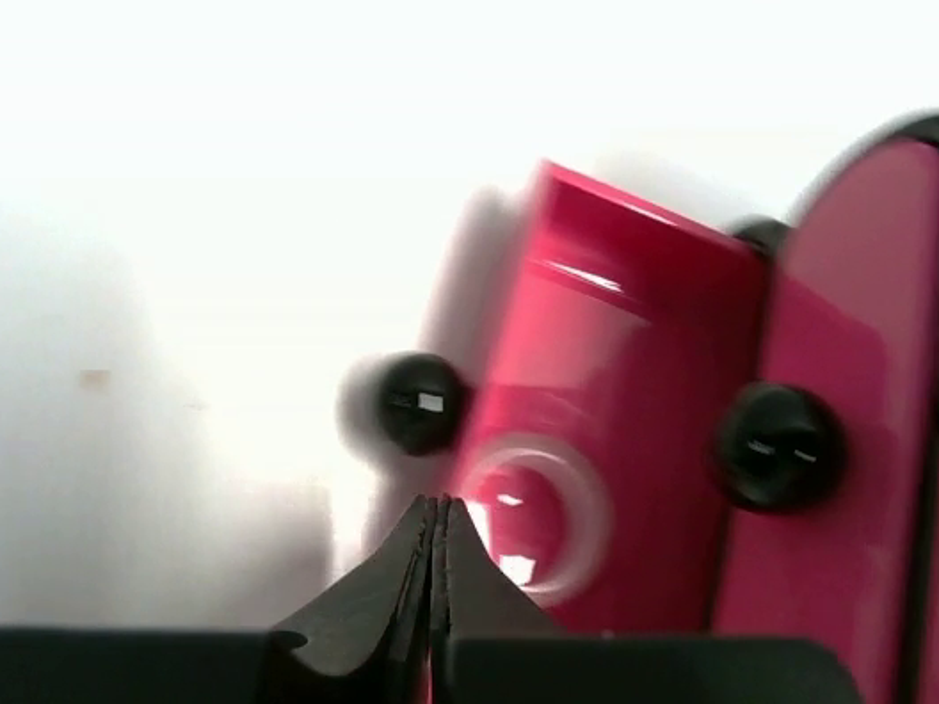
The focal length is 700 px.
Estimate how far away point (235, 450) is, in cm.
21.0
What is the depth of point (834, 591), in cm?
14.2
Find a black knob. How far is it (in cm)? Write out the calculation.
Pixel: (781, 445)
Endpoints: (780, 384), (780, 511)
Apparent size = 511 − 384 = 127 px
Actual size ≈ 2.8 cm
Depth = focal length × actual size / apparent size = 700 × 2.8 / 127 = 15.4 cm
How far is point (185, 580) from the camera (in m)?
0.199
